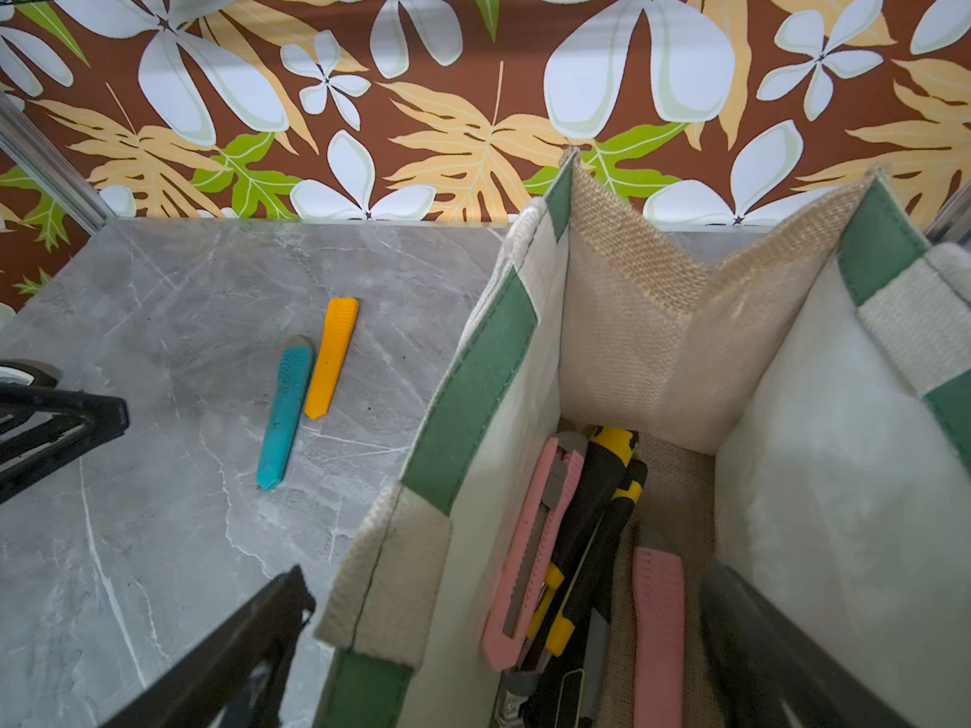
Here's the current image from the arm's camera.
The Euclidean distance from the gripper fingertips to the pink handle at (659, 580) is 244 millimeters.
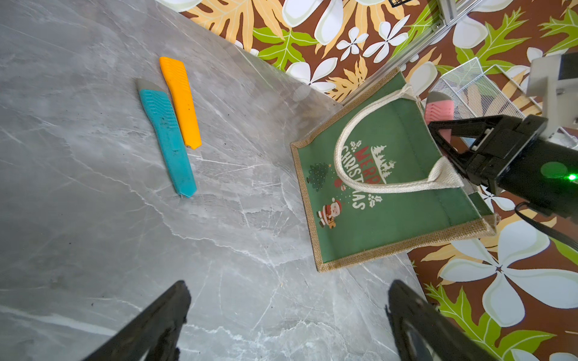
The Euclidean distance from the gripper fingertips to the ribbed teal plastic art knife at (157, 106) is 274 millimeters.
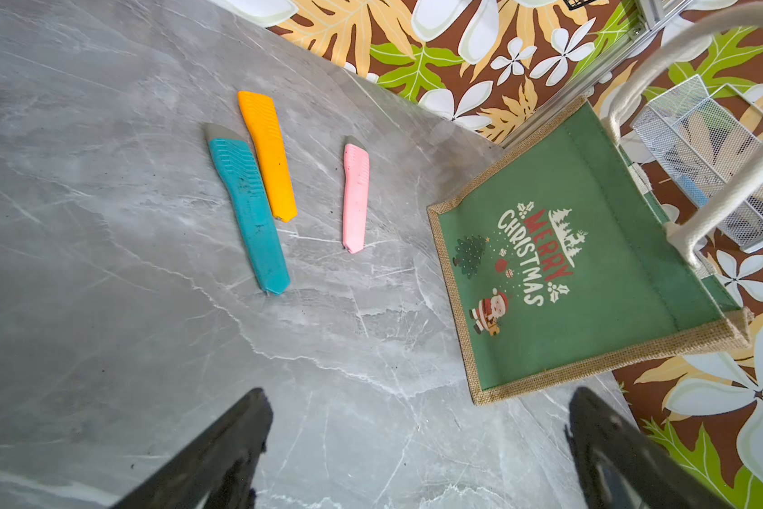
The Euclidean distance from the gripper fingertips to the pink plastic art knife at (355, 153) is 334 millimeters.
